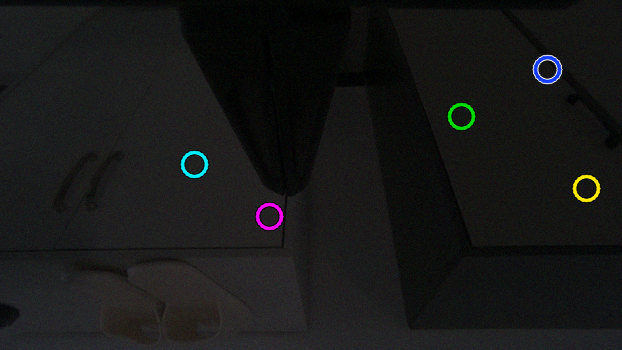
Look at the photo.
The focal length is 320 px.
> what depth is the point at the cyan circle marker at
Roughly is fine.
295 mm
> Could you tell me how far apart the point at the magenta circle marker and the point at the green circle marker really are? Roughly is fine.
208 mm
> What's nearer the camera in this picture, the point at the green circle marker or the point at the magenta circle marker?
the point at the magenta circle marker
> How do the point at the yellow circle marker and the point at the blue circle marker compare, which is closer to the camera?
the point at the yellow circle marker
